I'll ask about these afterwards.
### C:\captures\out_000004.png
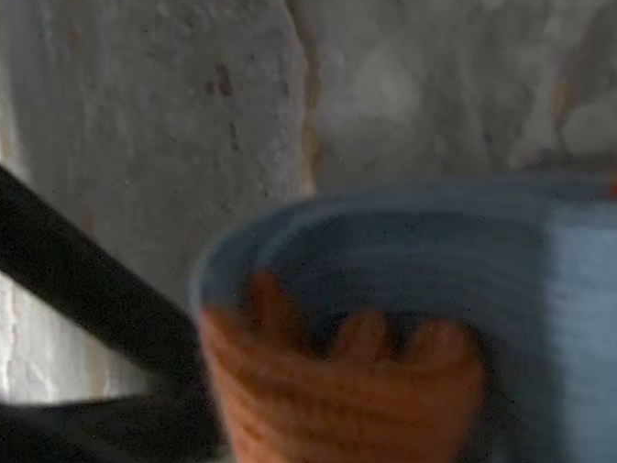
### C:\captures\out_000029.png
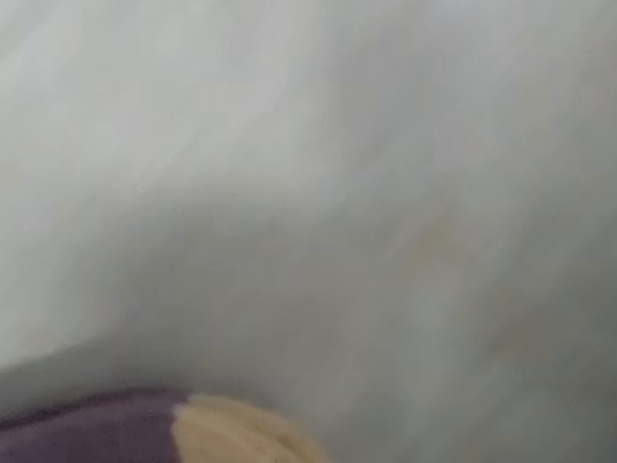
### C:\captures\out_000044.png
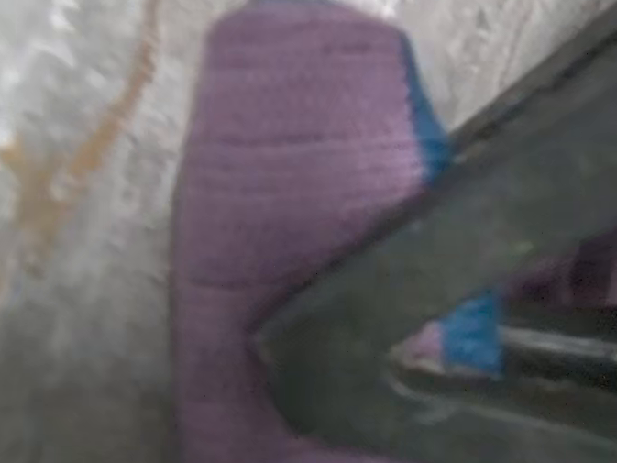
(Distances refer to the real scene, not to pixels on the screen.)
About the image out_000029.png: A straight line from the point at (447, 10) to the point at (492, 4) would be 0.008 m long.
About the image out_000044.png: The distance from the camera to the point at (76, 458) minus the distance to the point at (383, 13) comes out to -0.020 m.
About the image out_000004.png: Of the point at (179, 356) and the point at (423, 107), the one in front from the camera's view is the point at (423, 107).
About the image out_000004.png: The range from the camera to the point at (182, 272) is 0.107 m.
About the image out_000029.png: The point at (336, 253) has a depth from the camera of 0.095 m.
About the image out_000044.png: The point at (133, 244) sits 0.081 m from the camera.
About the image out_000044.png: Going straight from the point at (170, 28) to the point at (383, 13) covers 0.037 m.
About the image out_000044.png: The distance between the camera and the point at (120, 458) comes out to 0.083 m.
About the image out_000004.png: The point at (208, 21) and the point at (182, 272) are 0.039 m apart.
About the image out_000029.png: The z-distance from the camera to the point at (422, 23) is 0.099 m.
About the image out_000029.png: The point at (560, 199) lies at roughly 0.104 m from the camera.
